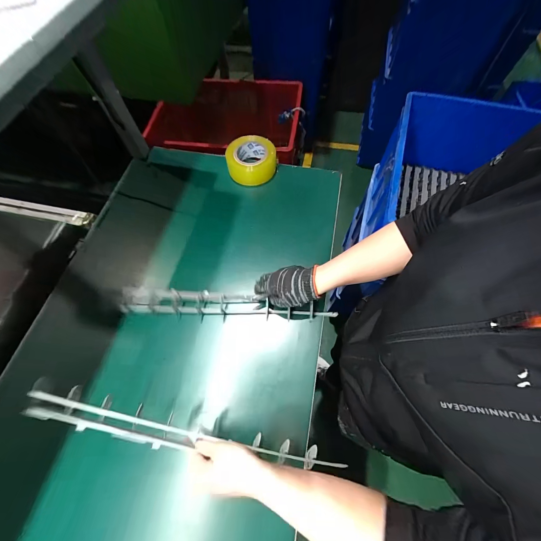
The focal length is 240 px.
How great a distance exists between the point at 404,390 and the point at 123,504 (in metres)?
0.792

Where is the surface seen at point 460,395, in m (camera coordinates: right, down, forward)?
(0.147, 0.096, 0.188)

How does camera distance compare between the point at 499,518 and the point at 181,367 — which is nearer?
the point at 499,518

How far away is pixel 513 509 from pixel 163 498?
817 millimetres

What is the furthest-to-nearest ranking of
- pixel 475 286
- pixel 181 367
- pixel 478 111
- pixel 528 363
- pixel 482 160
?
pixel 482 160
pixel 478 111
pixel 181 367
pixel 475 286
pixel 528 363

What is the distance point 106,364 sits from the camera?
1.535 ft

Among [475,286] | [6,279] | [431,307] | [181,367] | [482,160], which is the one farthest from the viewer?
[482,160]

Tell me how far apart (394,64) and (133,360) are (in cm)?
167.2

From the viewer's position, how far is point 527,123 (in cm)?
102.8

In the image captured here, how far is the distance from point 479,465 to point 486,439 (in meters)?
0.028

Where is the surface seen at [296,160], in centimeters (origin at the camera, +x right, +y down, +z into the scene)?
(20.0, -84.3, 187.0)

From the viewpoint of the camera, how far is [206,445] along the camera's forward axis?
0.356m

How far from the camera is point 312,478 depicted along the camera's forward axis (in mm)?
314

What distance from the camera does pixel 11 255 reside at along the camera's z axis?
0.576m

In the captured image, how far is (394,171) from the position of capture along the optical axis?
0.774 meters

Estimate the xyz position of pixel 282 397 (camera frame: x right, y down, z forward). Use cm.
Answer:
(2.2, 23.5, 45.2)

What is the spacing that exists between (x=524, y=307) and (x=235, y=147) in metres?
0.658

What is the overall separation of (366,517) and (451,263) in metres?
0.290

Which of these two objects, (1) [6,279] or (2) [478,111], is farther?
(2) [478,111]

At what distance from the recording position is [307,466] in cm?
38.8

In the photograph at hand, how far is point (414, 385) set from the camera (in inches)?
8.80

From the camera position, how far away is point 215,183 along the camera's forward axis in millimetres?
671

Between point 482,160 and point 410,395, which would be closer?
point 410,395
